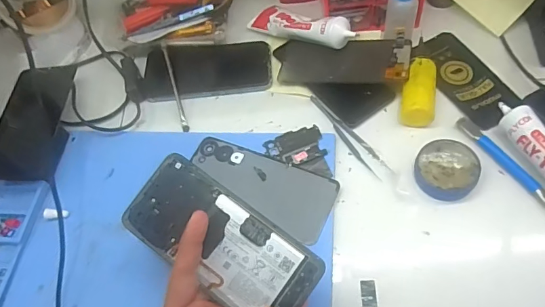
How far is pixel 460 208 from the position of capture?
1.361ft

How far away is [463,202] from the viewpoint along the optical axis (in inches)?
16.40

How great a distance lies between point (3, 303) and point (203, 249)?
22.1 cm

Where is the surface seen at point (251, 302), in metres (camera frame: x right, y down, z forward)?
(-0.016, 0.118, 0.342)

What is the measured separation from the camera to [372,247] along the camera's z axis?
1.340ft

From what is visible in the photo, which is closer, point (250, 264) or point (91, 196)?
point (250, 264)

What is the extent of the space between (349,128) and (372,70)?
0.081m

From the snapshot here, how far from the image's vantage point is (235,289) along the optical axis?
34.7 cm

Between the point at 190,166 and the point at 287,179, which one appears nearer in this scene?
the point at 190,166

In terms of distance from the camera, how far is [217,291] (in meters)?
0.348

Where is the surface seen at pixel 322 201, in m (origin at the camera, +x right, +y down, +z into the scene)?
(0.051, 0.048, 0.431)

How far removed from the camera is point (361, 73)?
1.643ft

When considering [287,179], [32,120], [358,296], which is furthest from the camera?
[32,120]

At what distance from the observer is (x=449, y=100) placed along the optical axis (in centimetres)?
48.0

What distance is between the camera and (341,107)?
0.492 m

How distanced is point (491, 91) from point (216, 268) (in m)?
0.365

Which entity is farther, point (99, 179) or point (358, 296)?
point (99, 179)

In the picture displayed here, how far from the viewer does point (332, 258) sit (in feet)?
1.330

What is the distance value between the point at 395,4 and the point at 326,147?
0.624 feet

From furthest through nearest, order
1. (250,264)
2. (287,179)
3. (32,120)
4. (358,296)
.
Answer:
(32,120) > (287,179) > (358,296) > (250,264)

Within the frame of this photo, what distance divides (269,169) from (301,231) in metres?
0.077

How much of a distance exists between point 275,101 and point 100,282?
26.8cm

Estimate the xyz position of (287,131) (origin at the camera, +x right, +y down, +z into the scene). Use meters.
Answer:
(0.018, -0.025, 0.480)
